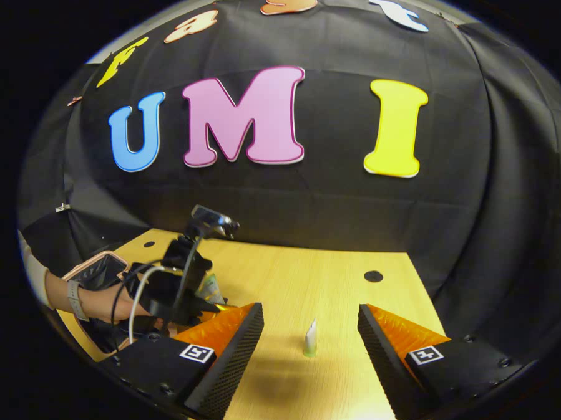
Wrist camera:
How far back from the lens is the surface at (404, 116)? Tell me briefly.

The surface at (404, 116) appears at a camera distance of 0.378m.

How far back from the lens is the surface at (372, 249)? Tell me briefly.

The surface at (372, 249) appears at a camera distance of 0.571m.

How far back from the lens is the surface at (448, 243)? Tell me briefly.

The surface at (448, 243) appears at a camera distance of 0.485m.

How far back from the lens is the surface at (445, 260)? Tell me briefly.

The surface at (445, 260) appears at a camera distance of 0.511m.

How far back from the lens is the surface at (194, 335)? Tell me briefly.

The surface at (194, 335) appears at a camera distance of 0.085m.

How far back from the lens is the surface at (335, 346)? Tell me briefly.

The surface at (335, 346) appears at a camera distance of 0.276m.

